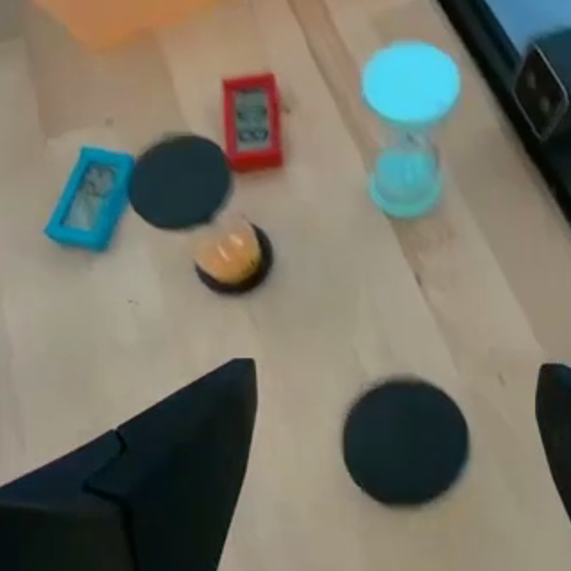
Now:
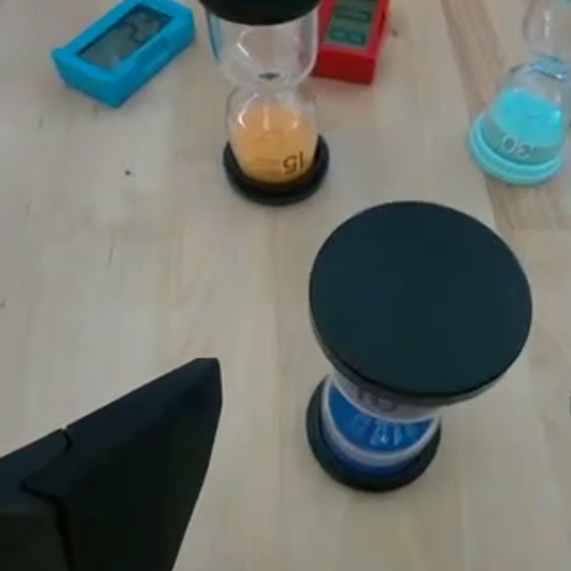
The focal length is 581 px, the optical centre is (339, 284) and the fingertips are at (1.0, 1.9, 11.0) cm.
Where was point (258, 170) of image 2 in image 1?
[228, 279]
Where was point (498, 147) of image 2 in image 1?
[391, 198]
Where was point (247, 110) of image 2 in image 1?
[206, 249]
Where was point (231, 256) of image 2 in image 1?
[228, 341]
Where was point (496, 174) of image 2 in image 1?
[396, 215]
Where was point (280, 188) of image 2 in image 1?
[245, 282]
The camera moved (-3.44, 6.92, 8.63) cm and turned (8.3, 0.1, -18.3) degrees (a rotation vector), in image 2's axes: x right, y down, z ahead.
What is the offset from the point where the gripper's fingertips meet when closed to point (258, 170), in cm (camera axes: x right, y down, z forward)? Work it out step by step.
Match in image 1: (228, 279)
Lens distortion: small
With the camera's turn undone = (228, 279) rotated by (-8.3, -0.1, 18.3) degrees = (220, 327)
Disparity in y = 327 - 170 = 157 px
Pixels from centre = 327 - 284 = 43 px
Depth = (focal length * move down - pixels from centre * move ahead) / disparity = (581 * 6.92 - 43 * 8.63) / 157 = (4020.52 - 371.09) / 157 = 3649.43 / 157 = 23.2 cm
Right of the camera = (x - centre x) * depth / focal length = (258 - 339) * 23.2 / 581 = -3.2 cm
Down from the camera = (y - centre y) * depth / focal length = (170 - 284) * 23.2 / 581 = -4.6 cm
Offset = (right, down, depth) - fingertips = (-3.2, -4.6, 23.2) - (1.0, 1.9, 11.0) = (-4.2, -6.5, 12.2) cm
If I closed now, would that point be between the fingertips? no
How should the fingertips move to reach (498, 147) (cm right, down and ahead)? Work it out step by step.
Match in image 1: (391, 198)
Lens distortion: small
With the camera's turn undone = (391, 198) rotated by (-8.3, -0.1, 18.3) degrees = (400, 302)
Disparity in y = 302 - 147 = 155 px
Pixels from centre = 302 - 284 = 18 px
Depth = (focal length * move down - pixels from centre * move ahead) / disparity = (581 * 6.92 - 18 * 8.63) / 155 = (4020.52 - 155.34) / 155 = 3865.18 / 155 = 24.9 cm
Right of the camera = (x - centre x) * depth / focal length = (498 - 339) * 24.9 / 581 = 6.8 cm
Down from the camera = (y - centre y) * depth / focal length = (147 - 284) * 24.9 / 581 = -5.9 cm
Offset = (right, down, depth) - fingertips = (6.8, -5.9, 24.9) - (1.0, 1.9, 11.0) = (5.8, -7.8, 13.9) cm
If I closed now, would that point be between the fingertips? no
